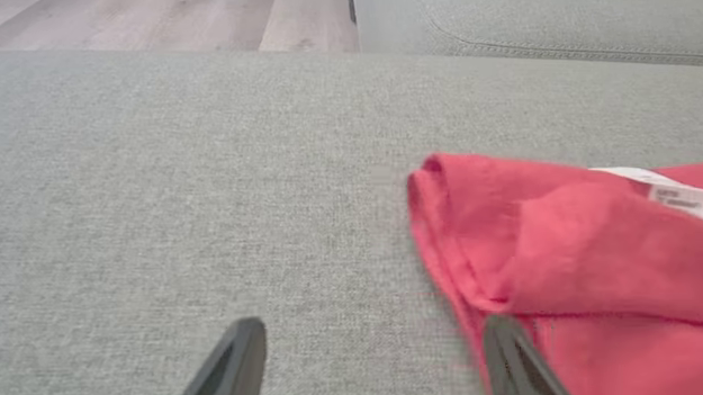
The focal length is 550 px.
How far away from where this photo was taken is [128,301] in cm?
16.2

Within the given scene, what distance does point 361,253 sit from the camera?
18.0 centimetres

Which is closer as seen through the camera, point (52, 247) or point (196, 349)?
point (196, 349)

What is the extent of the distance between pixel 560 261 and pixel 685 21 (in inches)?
21.15

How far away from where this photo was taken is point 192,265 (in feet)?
0.57

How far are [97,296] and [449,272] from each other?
4.18 inches

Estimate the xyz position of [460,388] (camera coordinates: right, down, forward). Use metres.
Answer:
(0.029, 0.050, 0.137)

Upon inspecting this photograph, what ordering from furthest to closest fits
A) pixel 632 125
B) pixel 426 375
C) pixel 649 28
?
pixel 649 28, pixel 632 125, pixel 426 375

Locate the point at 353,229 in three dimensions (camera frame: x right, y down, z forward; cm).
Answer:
(0.1, 1.1, 19.2)

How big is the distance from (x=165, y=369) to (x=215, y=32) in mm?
1559

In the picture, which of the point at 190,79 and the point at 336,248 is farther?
the point at 190,79

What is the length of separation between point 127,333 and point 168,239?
42 mm

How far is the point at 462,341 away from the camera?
0.496 ft

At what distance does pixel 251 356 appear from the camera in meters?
0.09

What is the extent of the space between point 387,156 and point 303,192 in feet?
0.14

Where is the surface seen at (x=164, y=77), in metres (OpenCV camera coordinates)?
(-0.102, -0.065, 0.318)

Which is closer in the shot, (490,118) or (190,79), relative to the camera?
(490,118)

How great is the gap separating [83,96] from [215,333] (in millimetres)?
194

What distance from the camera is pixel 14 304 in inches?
6.34

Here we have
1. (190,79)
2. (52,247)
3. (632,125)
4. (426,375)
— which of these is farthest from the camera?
(190,79)

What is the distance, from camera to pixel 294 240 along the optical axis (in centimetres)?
18.6

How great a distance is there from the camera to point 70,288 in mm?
167

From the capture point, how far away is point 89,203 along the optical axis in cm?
20.4
